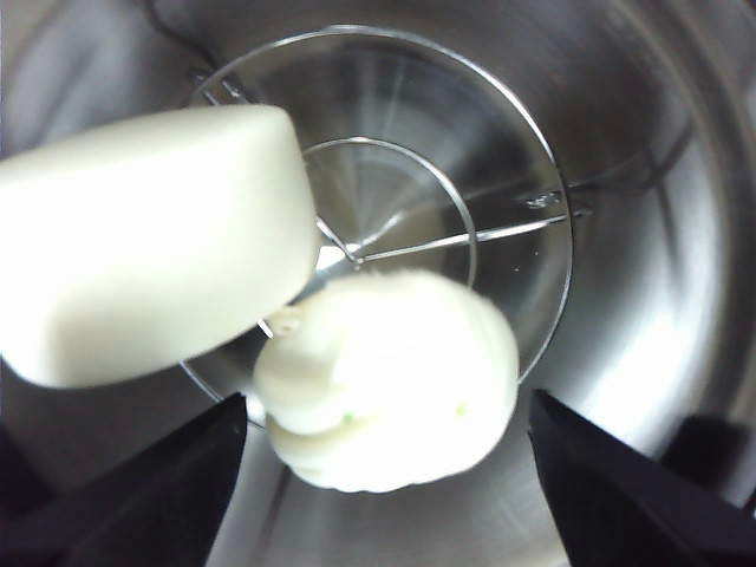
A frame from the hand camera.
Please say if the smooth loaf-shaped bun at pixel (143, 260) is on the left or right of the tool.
left
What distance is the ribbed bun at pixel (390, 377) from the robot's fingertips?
~13 millimetres
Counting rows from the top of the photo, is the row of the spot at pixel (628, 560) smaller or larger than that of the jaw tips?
larger
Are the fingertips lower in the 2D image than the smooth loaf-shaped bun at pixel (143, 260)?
yes
